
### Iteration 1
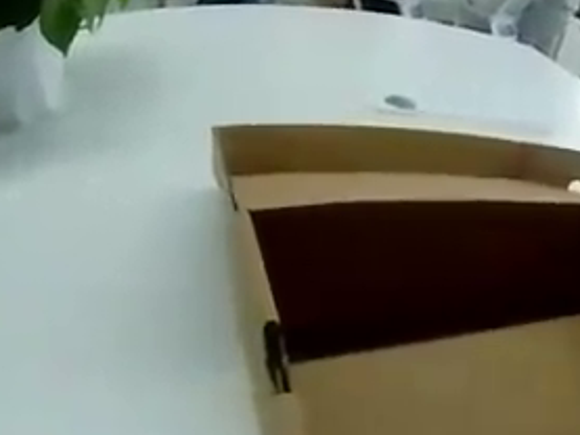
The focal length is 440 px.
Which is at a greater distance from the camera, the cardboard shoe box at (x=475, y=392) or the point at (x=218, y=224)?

point at (x=218, y=224)

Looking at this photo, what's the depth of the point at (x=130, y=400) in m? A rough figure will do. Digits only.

0.21

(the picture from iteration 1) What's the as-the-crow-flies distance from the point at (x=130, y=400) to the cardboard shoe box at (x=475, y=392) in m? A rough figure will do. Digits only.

0.20


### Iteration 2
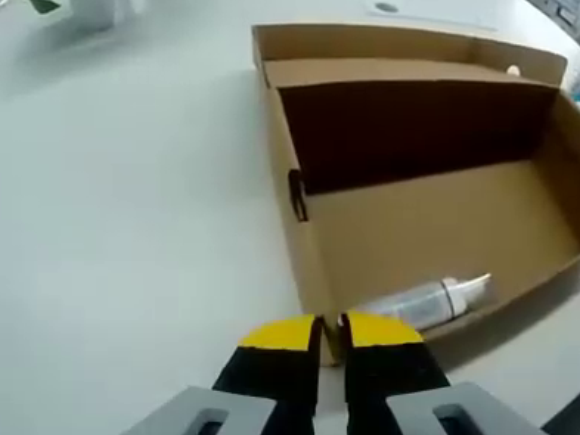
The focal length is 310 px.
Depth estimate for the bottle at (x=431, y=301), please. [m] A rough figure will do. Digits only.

0.17


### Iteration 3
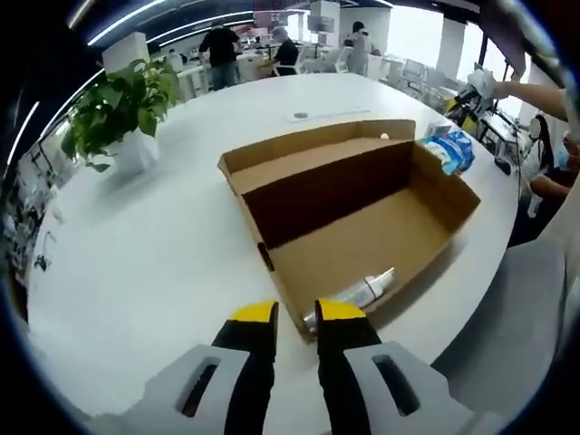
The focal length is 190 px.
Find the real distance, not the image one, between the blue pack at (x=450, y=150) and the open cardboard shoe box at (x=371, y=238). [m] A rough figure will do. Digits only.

0.35

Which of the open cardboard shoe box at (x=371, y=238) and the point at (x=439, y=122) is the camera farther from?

point at (x=439, y=122)


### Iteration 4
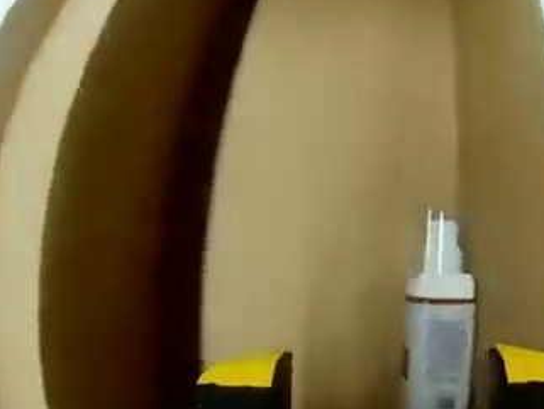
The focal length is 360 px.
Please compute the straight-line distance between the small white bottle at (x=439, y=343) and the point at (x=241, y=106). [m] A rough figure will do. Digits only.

0.15

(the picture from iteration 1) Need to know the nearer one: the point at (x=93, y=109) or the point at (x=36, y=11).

point at (x=36, y=11)


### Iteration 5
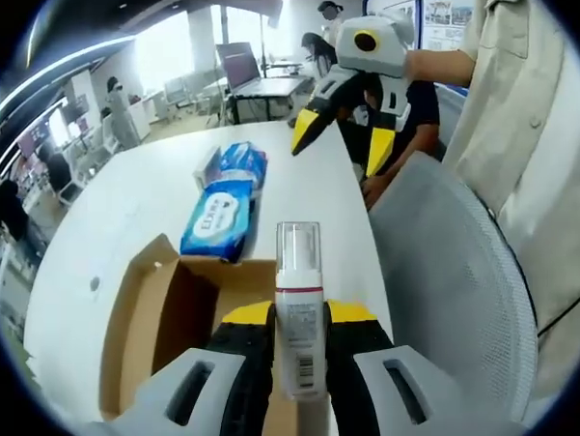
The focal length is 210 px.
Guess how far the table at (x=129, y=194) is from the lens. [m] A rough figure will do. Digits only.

0.50

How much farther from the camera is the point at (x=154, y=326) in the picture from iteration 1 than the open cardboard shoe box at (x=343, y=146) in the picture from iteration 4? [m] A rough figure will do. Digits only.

0.07

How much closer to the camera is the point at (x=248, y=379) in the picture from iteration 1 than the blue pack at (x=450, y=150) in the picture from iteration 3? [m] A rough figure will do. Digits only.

0.12

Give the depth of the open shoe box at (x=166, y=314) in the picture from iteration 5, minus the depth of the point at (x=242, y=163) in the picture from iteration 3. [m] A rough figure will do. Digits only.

-0.14

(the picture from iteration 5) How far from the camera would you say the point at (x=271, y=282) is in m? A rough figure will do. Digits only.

0.26

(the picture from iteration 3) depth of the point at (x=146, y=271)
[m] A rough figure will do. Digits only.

0.23

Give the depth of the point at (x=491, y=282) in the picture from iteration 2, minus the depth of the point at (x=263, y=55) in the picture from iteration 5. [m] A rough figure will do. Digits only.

-1.21

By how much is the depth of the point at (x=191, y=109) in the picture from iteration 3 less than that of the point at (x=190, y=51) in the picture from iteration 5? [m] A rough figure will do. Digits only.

2.39

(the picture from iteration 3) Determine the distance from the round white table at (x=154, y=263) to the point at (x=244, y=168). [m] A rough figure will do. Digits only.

0.22

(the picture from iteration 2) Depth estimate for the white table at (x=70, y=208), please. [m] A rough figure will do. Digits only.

0.23

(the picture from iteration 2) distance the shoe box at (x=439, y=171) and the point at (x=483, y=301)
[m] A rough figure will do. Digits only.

0.13

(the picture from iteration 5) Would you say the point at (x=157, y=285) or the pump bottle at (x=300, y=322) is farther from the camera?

point at (x=157, y=285)

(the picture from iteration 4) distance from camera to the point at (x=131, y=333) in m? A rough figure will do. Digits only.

0.13

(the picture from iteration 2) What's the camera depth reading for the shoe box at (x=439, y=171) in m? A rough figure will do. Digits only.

0.25

